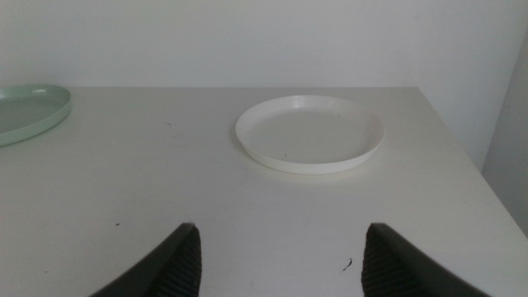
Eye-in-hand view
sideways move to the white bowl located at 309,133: Right 51mm.
